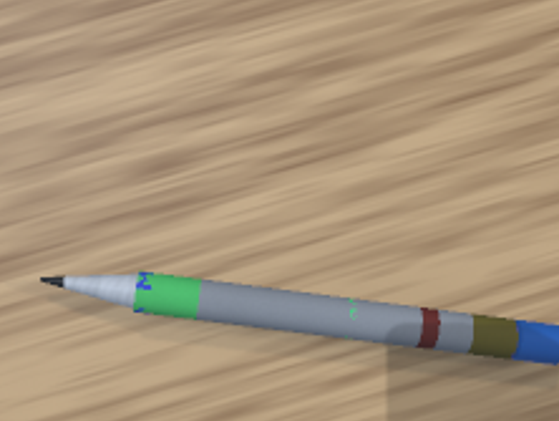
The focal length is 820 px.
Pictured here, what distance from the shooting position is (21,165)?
20.4 cm

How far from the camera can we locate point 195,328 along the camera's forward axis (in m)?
0.207

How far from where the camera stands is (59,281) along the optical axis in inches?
7.80

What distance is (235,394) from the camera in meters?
0.208

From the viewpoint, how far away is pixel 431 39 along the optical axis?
21.5cm
